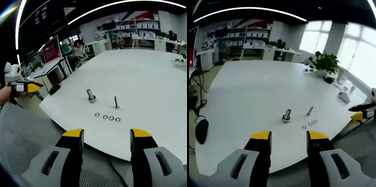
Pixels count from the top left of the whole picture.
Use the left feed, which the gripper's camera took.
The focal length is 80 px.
Relative to the camera, the white round table at (160,89) sits at a depth of 30 centimetres.
In this image, the depth of point (52,79) is roughly 216 centimetres.
The depth of point (98,39) exceeds that of the threaded stud at (116,102) by 426 centimetres.
Point (144,97) lies at roughly 31 centimetres from the camera.
The camera is separated from point (60,77) by 234 centimetres.
The real-world distance between the threaded stud at (116,102) and the white round table at (160,89) is approximately 24 centimetres.
Between point (49,92) and point (122,44), the one lying at greater depth is point (122,44).
